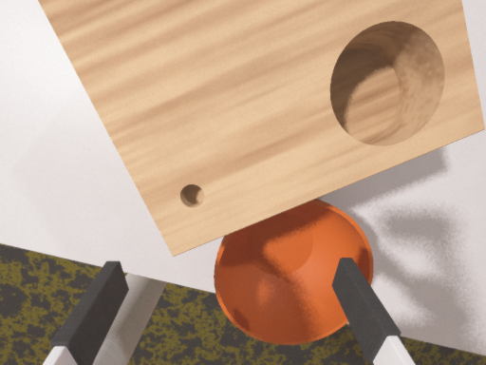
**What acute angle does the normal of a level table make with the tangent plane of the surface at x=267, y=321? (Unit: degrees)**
around 10 deg

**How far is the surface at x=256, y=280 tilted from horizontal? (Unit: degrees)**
around 45 deg

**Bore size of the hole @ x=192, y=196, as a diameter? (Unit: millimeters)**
around 11mm

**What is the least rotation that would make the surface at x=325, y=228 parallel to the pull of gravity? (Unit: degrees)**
around 41 deg

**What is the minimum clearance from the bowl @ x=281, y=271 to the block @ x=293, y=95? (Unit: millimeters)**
around 5mm

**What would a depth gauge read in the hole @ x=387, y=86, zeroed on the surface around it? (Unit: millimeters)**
around 25mm

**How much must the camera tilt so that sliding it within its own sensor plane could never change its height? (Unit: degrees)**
around 11 deg

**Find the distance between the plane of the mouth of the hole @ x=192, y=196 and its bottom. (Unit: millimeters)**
around 8mm

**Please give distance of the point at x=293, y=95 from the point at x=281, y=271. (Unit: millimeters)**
around 154mm

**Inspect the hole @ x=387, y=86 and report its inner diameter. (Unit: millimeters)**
around 49mm

